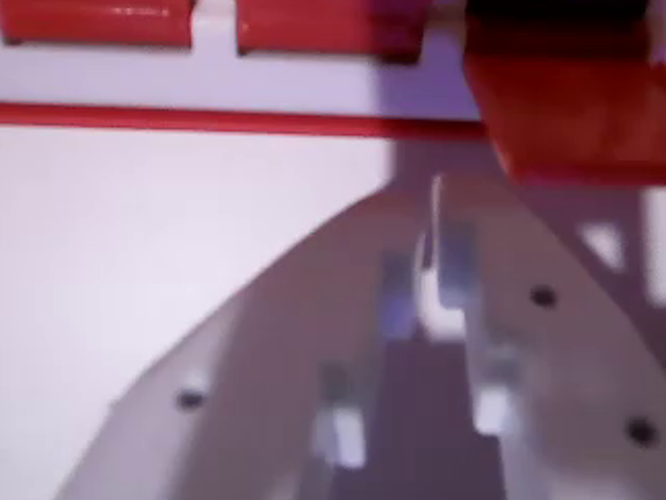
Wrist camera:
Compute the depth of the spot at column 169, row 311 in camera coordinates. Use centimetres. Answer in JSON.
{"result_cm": 11.5}
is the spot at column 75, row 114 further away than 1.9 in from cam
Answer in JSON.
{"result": true}
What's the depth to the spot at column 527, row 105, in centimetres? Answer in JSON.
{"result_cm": 8.5}
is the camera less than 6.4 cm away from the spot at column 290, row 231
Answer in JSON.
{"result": false}
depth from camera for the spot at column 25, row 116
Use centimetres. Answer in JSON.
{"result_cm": 11.0}
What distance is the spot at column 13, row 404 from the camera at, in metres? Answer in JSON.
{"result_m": 0.115}
